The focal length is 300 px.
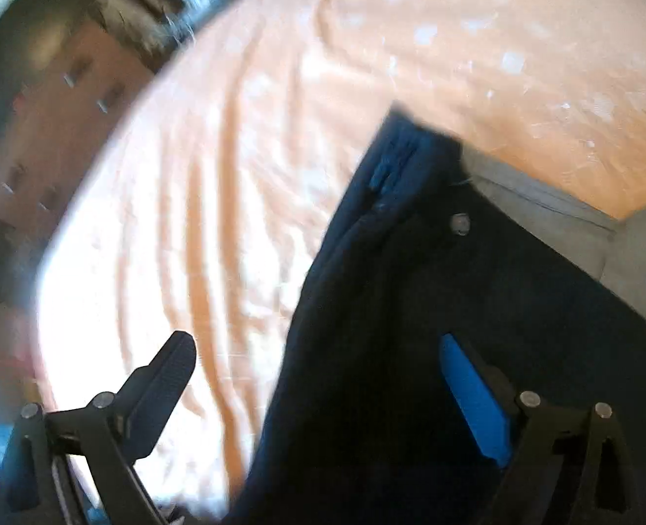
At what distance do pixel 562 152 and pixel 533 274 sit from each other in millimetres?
108

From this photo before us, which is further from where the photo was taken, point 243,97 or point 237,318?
point 243,97

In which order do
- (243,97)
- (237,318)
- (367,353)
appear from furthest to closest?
(243,97)
(237,318)
(367,353)

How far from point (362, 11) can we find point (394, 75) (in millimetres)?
160

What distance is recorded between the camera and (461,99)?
0.678 feet

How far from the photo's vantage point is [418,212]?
17.2 cm

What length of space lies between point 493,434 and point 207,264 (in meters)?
0.242

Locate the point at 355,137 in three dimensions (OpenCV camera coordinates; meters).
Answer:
(0.028, -0.105, 0.235)

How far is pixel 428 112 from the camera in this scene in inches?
8.50

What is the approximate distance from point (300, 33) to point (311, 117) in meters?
0.182

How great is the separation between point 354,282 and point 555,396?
14.2 cm

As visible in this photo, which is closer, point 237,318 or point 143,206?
point 237,318

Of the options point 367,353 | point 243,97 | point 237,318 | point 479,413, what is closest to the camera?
point 479,413

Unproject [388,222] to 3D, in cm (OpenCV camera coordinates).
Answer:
(3.9, -2.3, 17.3)

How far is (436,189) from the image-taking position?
0.173 metres

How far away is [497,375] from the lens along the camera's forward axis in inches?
3.09

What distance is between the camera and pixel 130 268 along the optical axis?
0.996ft

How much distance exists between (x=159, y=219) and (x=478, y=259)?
0.315 meters

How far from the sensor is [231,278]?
9.23 inches

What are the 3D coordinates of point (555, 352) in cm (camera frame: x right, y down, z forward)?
(13.4, 5.3, 12.7)

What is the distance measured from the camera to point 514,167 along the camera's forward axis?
17.6 cm

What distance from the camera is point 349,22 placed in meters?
0.289

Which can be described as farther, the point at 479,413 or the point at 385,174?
the point at 385,174
